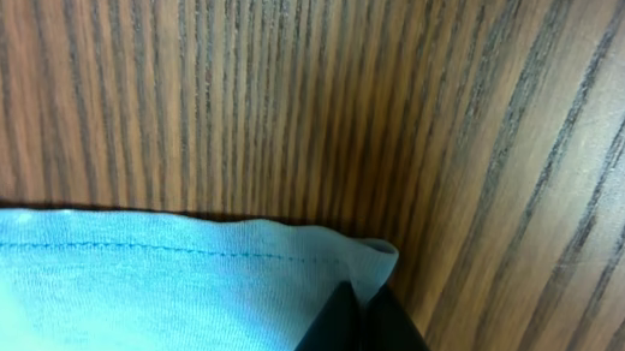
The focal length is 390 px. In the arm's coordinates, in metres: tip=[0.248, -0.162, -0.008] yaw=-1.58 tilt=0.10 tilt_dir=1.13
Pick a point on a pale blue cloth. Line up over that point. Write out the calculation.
Pale blue cloth: pixel (129, 293)
Where the gripper would land: (361, 301)
Error right in the image ~ -0.062 m
Error up in the image ~ -0.004 m
Image right, in the arm's axes = (cos(yaw), sin(yaw)) = (cos(-1.58), sin(-1.58)) = (-0.009, -1.000)
Image up, in the arm's axes = (-sin(yaw), cos(yaw)) = (1.000, -0.009)
Move = error right * image right + error up * image up = -0.062 * (-0.009, -1.000) + (-0.004) * (1.000, -0.009) = (-0.003, 0.062) m
Goal = tip + move = (0.248, -0.162) + (-0.003, 0.062) = (0.245, -0.100) m
Length of the move = sqrt((-0.003)**2 + 0.062**2) = 0.062 m
Lined up before the move (within 0.02 m)? 0.062 >= 0.02, so no
